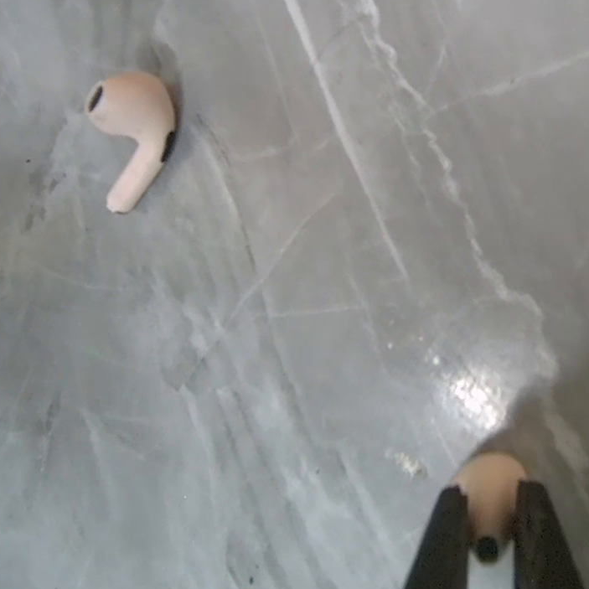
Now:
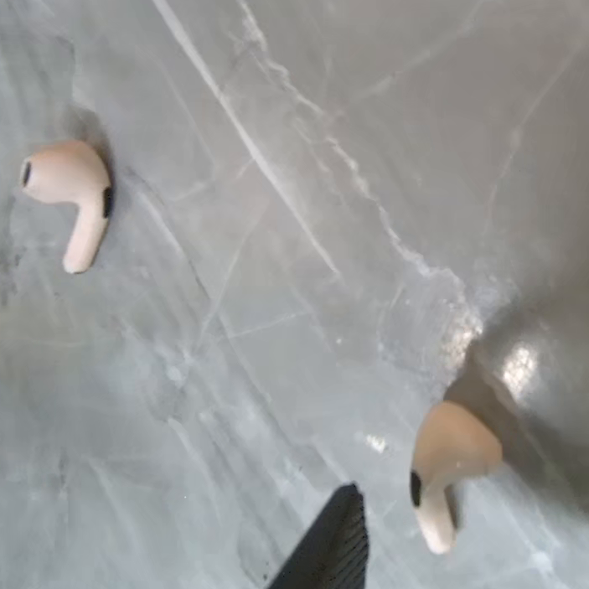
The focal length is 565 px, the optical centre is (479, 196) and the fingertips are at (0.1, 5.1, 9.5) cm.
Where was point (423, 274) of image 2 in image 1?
[500, 295]
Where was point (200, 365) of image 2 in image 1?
[229, 338]
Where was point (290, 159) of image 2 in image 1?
[378, 144]
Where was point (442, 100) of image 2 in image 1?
[561, 119]
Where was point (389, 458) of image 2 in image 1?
[419, 483]
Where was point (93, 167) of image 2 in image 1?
[162, 107]
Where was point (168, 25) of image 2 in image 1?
out of view
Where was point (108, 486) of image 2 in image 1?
[97, 443]
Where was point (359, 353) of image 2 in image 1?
[409, 363]
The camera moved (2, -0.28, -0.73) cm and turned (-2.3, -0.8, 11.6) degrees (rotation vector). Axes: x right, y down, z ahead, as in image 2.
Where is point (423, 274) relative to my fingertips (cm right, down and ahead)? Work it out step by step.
In image 1: (500, 295)
Lens distortion: small
Without the rotation = (500, 295) rotated by (2.3, 0.8, -11.6) degrees = (525, 265)
Parallax in x = 525 − 423 = 102 px
Pixels from centre = 525 − 479 = 46 px
Depth = (focal length × move right − pixels from centre × move ahead) / parallax = (565 × 2 − 46 × (-0.73)) / 102 = (1130 − (-33.58)) / 102 = 1163.58 / 102 = 11.4 cm
Right of the camera = (x − centre x) × depth / focal length = (423 − 479) × 11.4 / 565 = -1.1 cm
Down from the camera = (y − centre y) × depth / focal length = (274 − 196) × 11.4 / 565 = 1.6 cm
From the fingertips = (right, down, depth) − fingertips = (-1.1, 1.6, 11.4) − (0.1, 5.1, 9.5) = (-1.2, -3.5, 1.9) cm
Would closing now pinch that exact spot? no
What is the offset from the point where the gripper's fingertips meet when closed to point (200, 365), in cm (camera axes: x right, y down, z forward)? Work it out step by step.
In image 1: (229, 338)
Lens distortion: small
Without the rotation = (229, 338) rotated by (2.3, 0.8, -11.6) degrees = (272, 359)
Parallax in x = 272 − 200 = 72 px
Pixels from centre = 272 − 479 = -207 px
Depth = (focal length × move right − pixels from centre × move ahead) / parallax = (565 × 2 − (-207) × (-0.73)) / 72 = (1130 − 151.11) / 72 = 978.89 / 72 = 13.6 cm
Right of the camera ≈ -6.7 cm
Down from the camera ≈ 3.8 cm
From the fingertips = (right, down, depth) − fingertips = (-6.7, 3.8, 13.6) − (0.1, 5.1, 9.5) = (-6.8, -1.3, 4.1) cm
Would closing now pinch that exact spot? no
